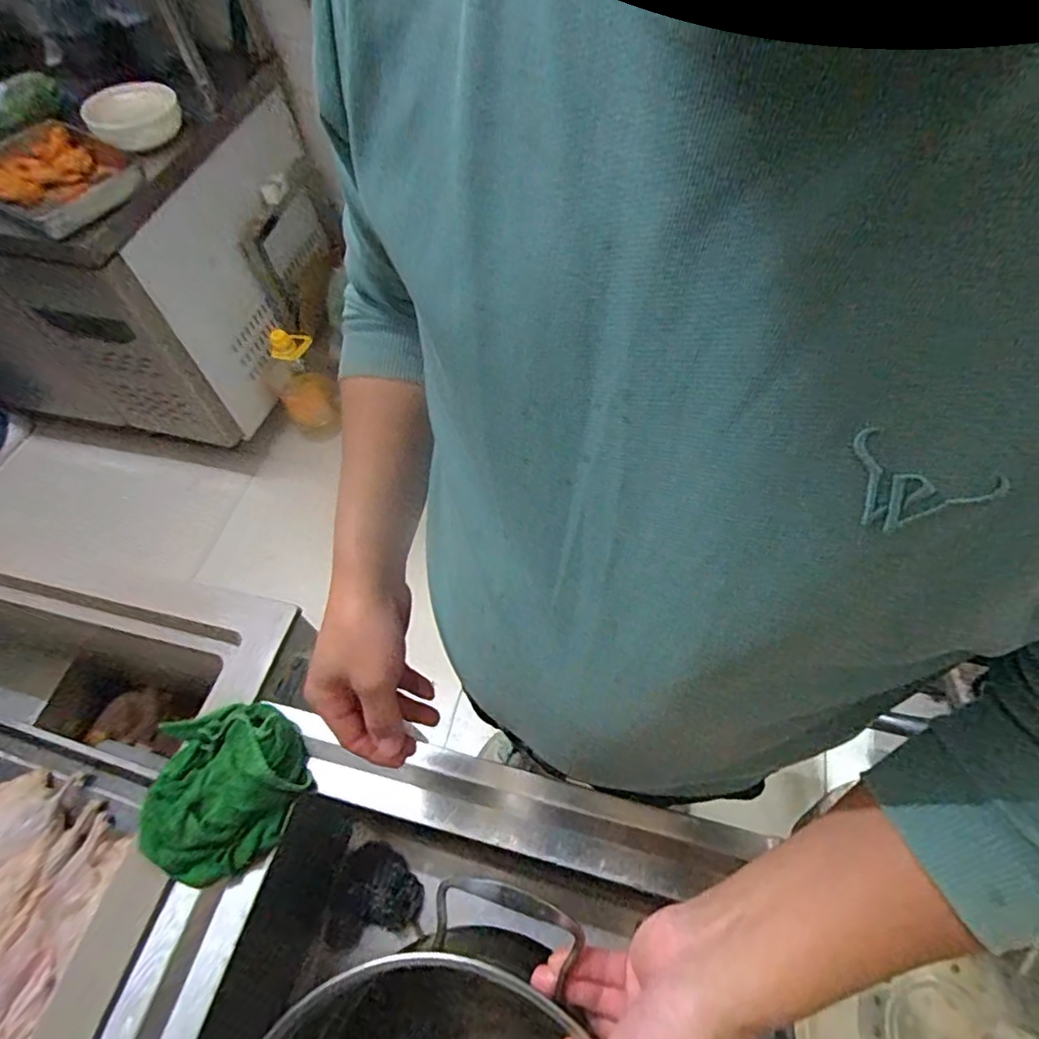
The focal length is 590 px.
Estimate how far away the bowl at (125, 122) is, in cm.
134.6
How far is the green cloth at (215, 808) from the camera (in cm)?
55.8
